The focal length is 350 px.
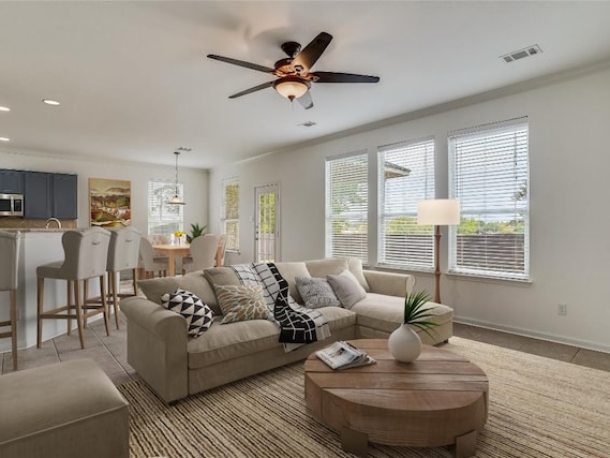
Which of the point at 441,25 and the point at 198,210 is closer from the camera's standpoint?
the point at 441,25

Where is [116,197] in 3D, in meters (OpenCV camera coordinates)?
(-4.18, -0.69, 7.61)

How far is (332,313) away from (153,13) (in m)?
2.78

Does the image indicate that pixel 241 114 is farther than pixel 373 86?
Yes

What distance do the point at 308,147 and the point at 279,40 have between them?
135 inches

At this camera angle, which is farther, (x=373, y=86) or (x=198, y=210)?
(x=198, y=210)

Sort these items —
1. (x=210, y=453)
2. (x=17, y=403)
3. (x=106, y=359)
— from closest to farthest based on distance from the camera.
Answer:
1. (x=17, y=403)
2. (x=210, y=453)
3. (x=106, y=359)

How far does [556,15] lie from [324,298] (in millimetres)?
2911

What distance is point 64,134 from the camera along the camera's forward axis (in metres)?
5.48

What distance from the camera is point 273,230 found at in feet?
23.2

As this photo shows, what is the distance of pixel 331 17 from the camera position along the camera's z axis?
2.57 m

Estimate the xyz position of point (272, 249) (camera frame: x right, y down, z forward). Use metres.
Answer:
(-0.67, 0.42, 7.16)

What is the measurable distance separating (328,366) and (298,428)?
15.3 inches

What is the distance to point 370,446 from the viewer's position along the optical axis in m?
1.90

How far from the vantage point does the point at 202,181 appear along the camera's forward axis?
355 inches

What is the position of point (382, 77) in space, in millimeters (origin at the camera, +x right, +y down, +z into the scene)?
(792, -1558, 3640)

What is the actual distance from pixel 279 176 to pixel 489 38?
14.8 ft

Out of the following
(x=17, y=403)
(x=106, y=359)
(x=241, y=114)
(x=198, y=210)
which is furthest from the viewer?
(x=198, y=210)

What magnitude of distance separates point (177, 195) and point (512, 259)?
709 centimetres

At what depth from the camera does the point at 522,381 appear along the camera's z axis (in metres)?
2.73

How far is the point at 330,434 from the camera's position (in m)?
1.99

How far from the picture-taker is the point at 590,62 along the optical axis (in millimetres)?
3388

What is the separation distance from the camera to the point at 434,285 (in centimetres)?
454
